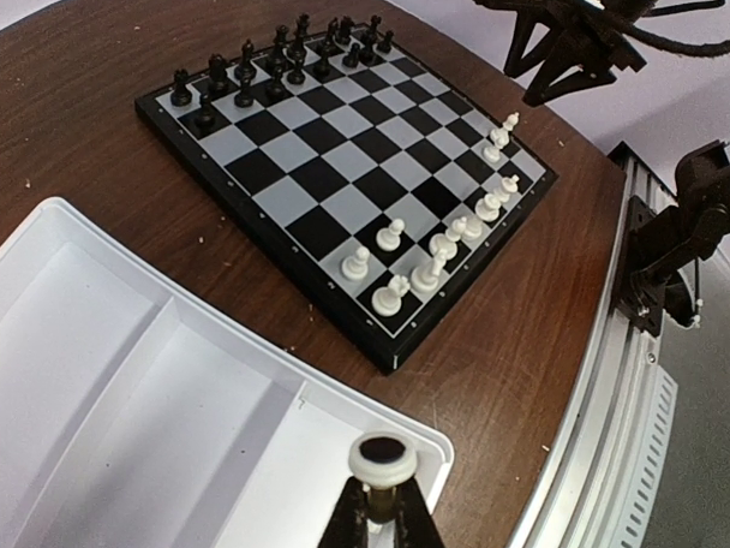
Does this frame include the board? Yes
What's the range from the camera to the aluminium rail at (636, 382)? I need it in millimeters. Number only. 294
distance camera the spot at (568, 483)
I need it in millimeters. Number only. 234
